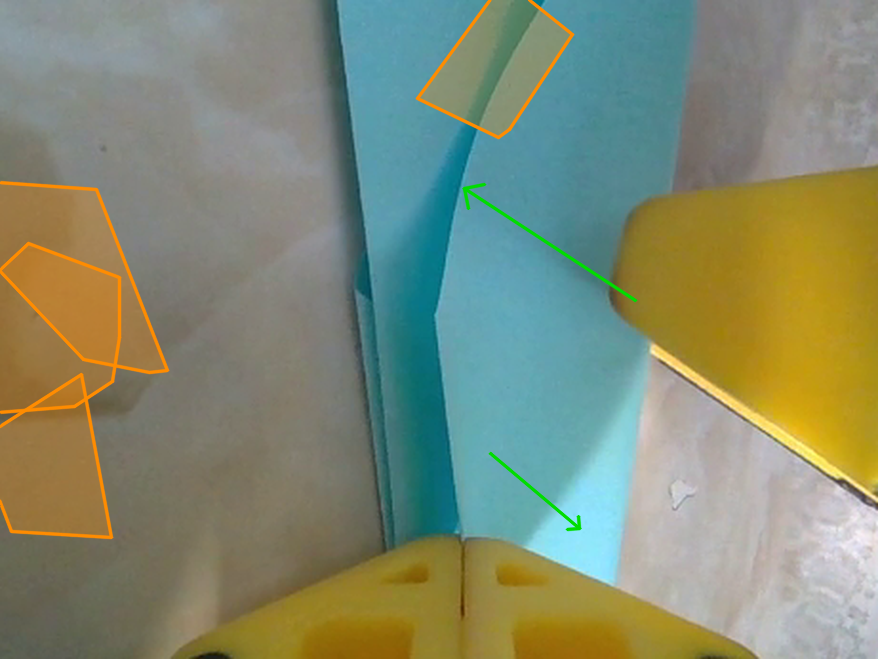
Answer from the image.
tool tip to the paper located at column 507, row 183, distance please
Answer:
5.0 centimeters
